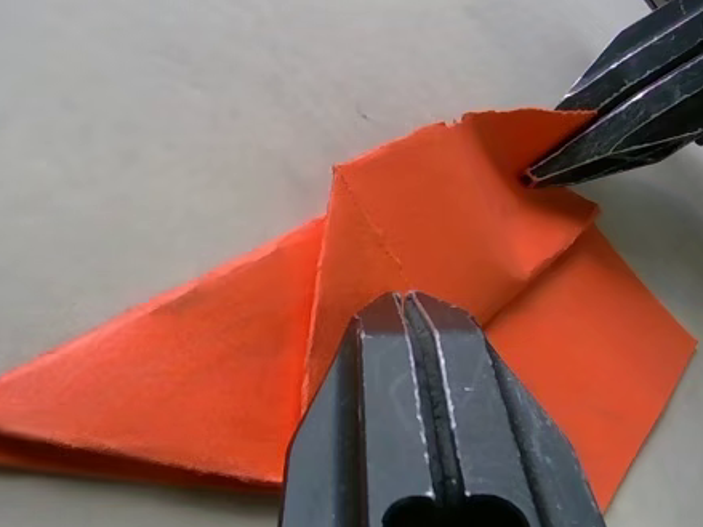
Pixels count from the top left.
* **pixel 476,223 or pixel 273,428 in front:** pixel 273,428
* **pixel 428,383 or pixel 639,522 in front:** pixel 428,383
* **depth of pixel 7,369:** 80 mm
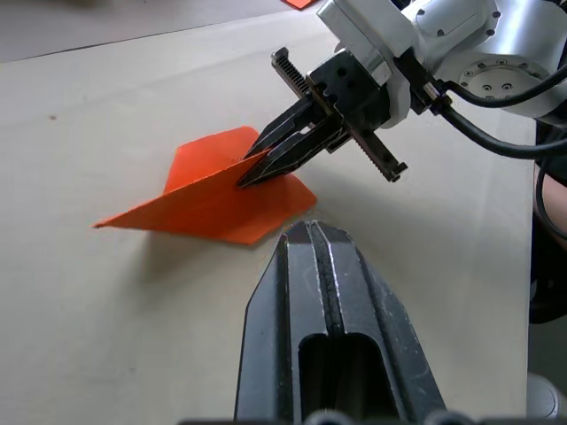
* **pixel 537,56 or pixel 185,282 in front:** pixel 185,282
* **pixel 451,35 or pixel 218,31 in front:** pixel 451,35
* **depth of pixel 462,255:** 275 mm
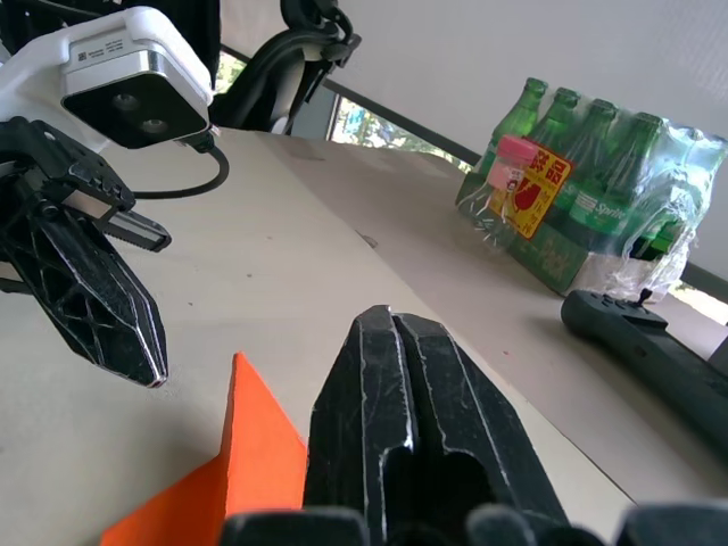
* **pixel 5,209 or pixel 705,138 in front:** pixel 5,209
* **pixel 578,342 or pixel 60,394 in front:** pixel 60,394
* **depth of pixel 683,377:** 306 mm
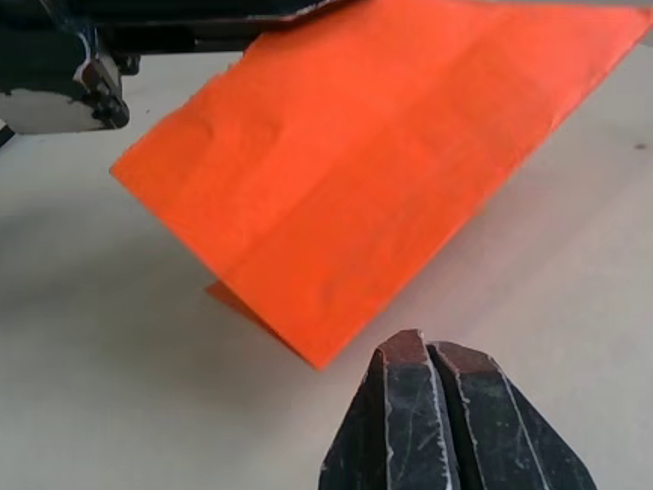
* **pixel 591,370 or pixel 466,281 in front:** pixel 591,370
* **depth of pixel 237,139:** 147 mm
